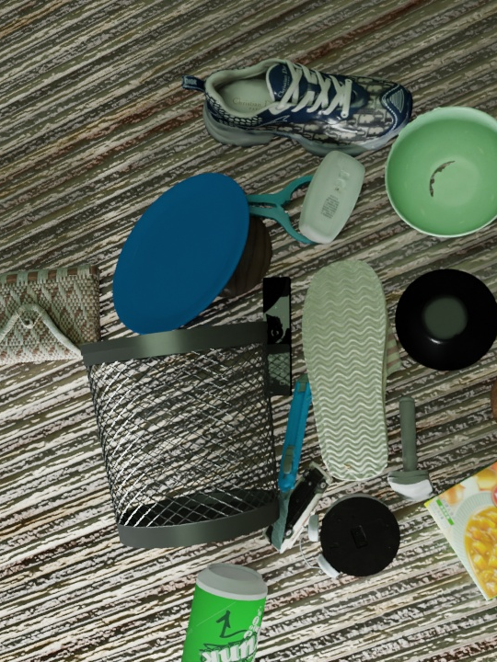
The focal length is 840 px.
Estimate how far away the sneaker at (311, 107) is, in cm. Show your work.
Opposite edges: (181, 85), (412, 111)
Physical size across the view ~ 27.8 cm
Apparent size = sqrt((412 - 181)**2 + (111 - 85)**2) = 232 px
Distance = focal length * physical size / apparent size = 840 * 27.8 / 232 = 100.7 cm
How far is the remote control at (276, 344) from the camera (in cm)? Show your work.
Opposite edges: (276, 277), (278, 395)
Physical size across the view ~ 15.0 cm
Apparent size = sqrt((278 - 276)**2 + (395 - 277)**2) = 118 px
Distance = focal length * physical size / apparent size = 840 * 15.0 / 118 = 106.8 cm
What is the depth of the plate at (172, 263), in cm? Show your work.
Opposite edges: (232, 178), (130, 330)
Physical size across the view ~ 22.6 cm
Apparent size = sqrt((232 - 130)**2 + (330 - 178)**2) = 183 px
Distance = focal length * physical size / apparent size = 840 * 22.6 / 183 = 103.7 cm
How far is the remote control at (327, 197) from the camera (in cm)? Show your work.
Opposite edges: (348, 155), (311, 241)
Physical size across the view ~ 11.5 cm
Apparent size = sqrt((348 - 311)**2 + (241 - 155)**2) = 94 px
Distance = focal length * physical size / apparent size = 840 * 11.5 / 94 = 102.8 cm
